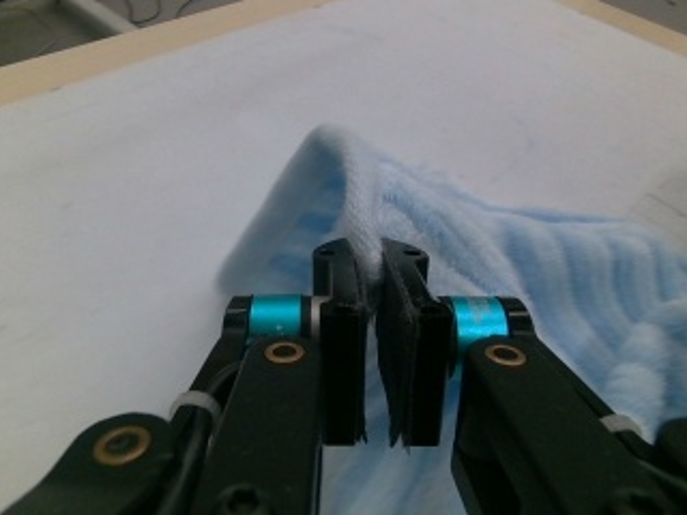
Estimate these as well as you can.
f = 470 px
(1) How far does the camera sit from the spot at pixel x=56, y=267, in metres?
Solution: 0.180 metres
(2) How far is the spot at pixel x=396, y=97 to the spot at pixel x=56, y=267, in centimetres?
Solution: 21.1 centimetres
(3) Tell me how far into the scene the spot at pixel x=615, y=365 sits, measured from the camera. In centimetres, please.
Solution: 17.6 centimetres
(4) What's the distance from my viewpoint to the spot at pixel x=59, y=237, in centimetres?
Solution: 19.0 centimetres
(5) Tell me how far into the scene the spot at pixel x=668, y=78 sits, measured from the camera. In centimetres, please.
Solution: 35.4 centimetres
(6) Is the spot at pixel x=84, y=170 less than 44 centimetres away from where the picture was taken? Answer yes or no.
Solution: yes
